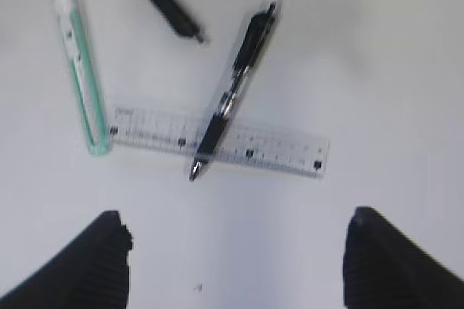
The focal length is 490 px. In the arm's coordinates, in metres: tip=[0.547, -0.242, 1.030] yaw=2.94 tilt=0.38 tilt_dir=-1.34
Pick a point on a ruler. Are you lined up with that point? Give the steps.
Ruler: at (265, 141)
Where the gripper would land: (280, 129)
Error right in the image ≈ -0.011 m
Error up in the image ≈ -0.008 m
Image right, in the arm's axes = (cos(yaw), sin(yaw)) = (cos(2.94), sin(2.94)) = (-0.980, 0.200)
Image up, in the arm's axes = (-sin(yaw), cos(yaw)) = (-0.200, -0.980)
Move = error right · image right + error up · image up = -0.011 · (-0.980, 0.200) + (-0.008) · (-0.200, -0.980) = (0.012, 0.006) m
Target = tip + move = (0.547, -0.242) + (0.012, 0.006) = (0.559, -0.236) m
Length of the move = √(0.012² + 0.006²) = 0.013 m
Lined up (within 0.02 m)? 0.013 < 0.02, so yes
